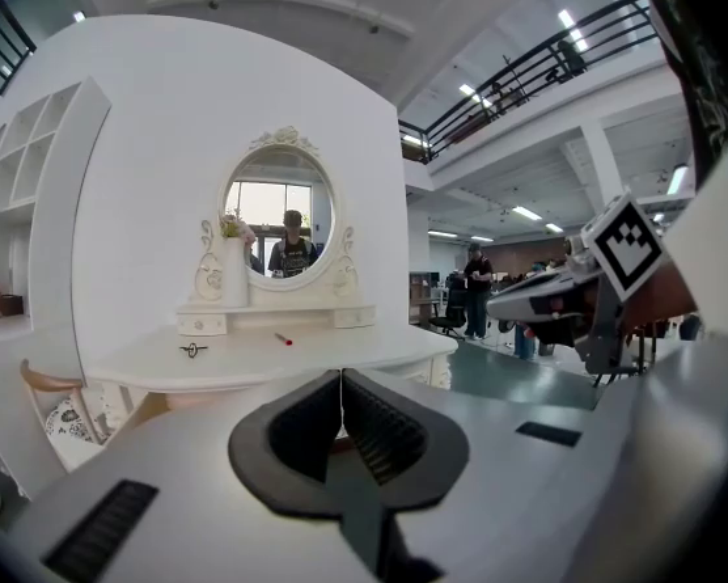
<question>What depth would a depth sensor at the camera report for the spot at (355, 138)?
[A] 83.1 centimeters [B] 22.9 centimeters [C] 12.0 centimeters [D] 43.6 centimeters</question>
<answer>[A]</answer>
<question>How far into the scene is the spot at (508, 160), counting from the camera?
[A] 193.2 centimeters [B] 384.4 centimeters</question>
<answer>[A]</answer>
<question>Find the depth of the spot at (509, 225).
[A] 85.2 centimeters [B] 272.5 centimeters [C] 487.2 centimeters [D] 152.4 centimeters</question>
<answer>[C]</answer>
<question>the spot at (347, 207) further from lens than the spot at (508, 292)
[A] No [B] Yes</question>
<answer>[B]</answer>
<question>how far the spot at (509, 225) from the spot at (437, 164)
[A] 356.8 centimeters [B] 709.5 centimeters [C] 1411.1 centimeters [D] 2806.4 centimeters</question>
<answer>[A]</answer>
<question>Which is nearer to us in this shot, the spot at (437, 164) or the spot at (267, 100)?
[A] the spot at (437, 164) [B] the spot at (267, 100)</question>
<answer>[B]</answer>
